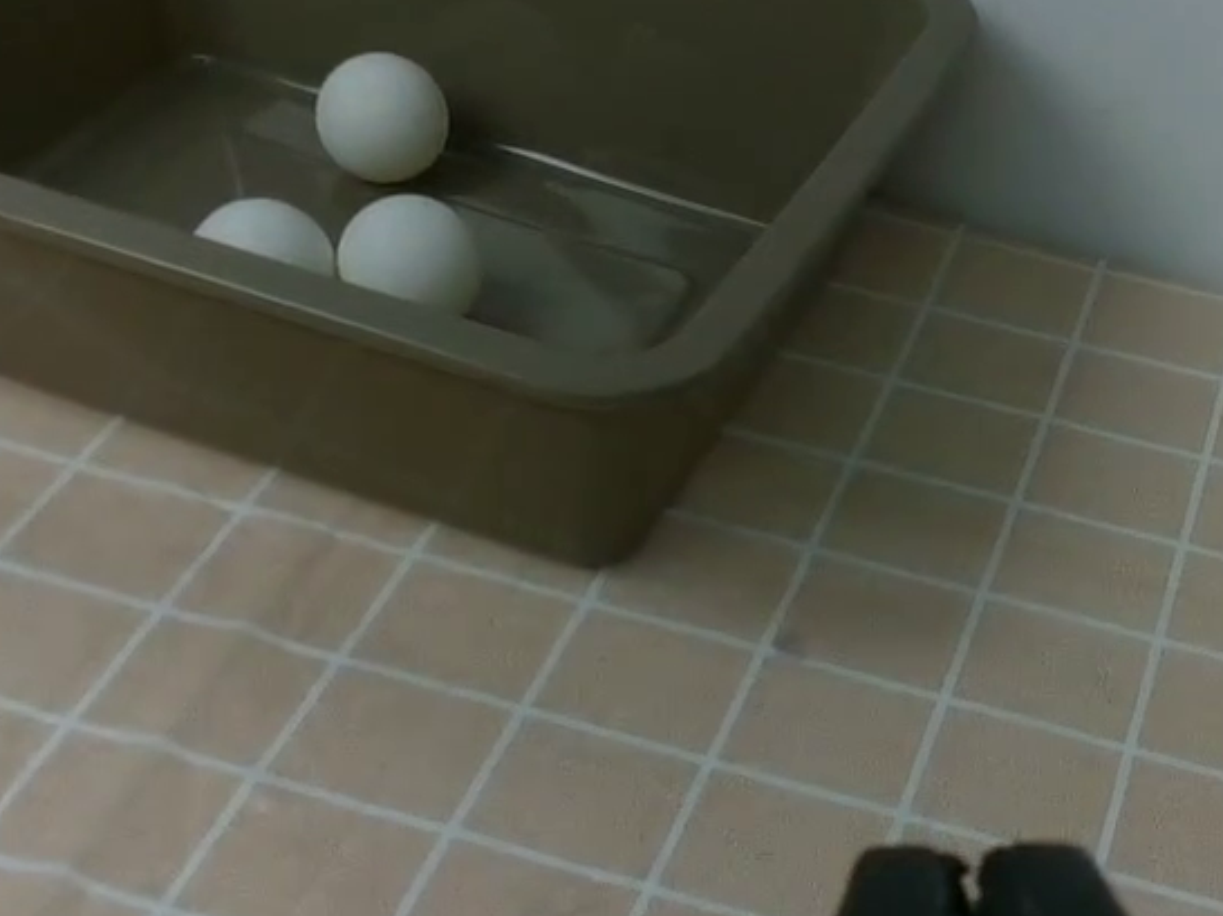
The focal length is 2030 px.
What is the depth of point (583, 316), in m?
0.61
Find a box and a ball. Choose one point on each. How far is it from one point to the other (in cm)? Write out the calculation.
Box: at (1, 68), depth ≈ 62.1 cm
Ball: at (379, 101), depth ≈ 62.6 cm
Gap across the image ≈ 11.4 cm
Depth gap = 62.6 - 62.1 = 0.5 cm
Distance = √(gap across the image² + depth gap²) = √(11.4² + 0.5²) = 11.4 cm
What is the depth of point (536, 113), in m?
0.66
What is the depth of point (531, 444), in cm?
48.4
